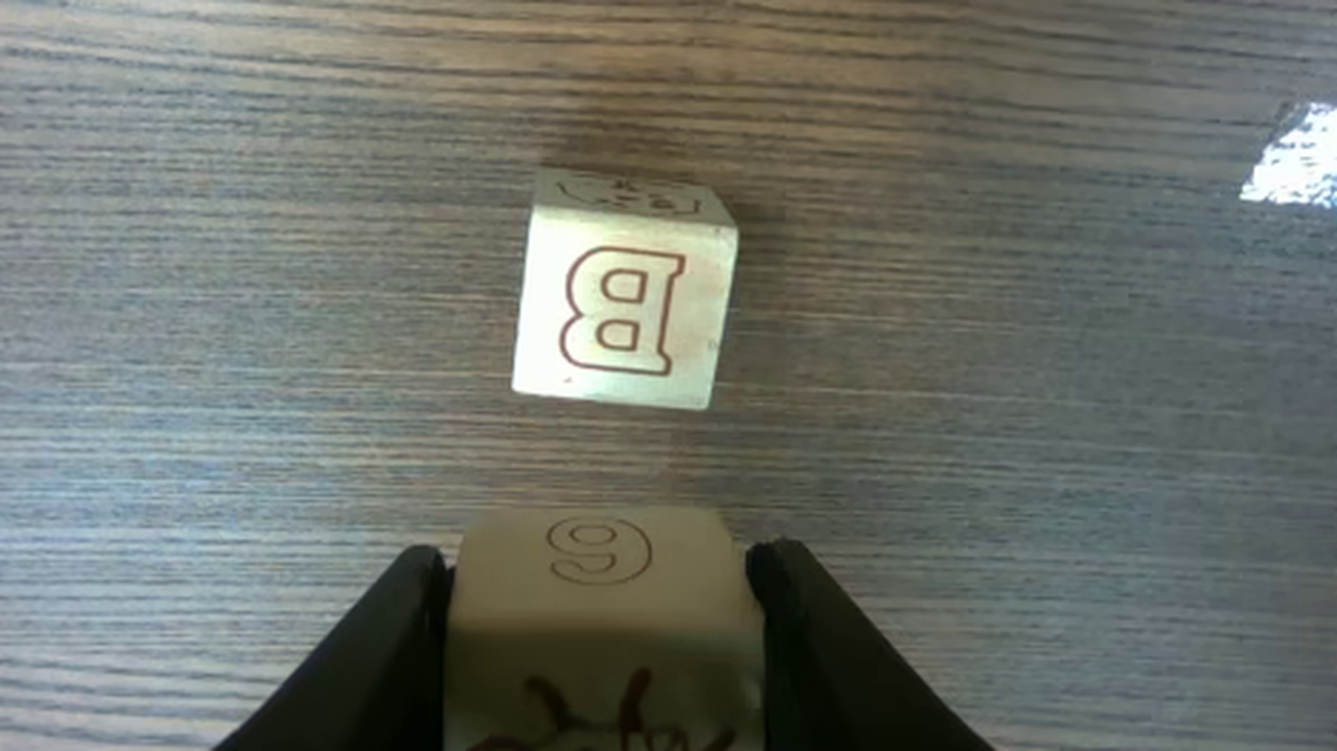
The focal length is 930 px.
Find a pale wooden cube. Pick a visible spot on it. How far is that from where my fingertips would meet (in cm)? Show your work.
Where the fingertips would meet: at (595, 594), depth ≈ 9.5 cm
Pale wooden cube: at (607, 615), depth ≈ 8.0 cm
Forward = object depth - fingertip depth = 8.0 - 9.5 = -1.5 cm
Right of the fingertips ≈ 0.1 cm
Down from the fingertips ≈ -0.4 cm
Total distance = √(forward² + right² + down²) = √((-1.5)² + 0.1² + (-0.4)²) = 1.6 cm
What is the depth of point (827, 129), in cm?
16.0
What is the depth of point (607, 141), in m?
0.159
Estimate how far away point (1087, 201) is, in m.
0.165
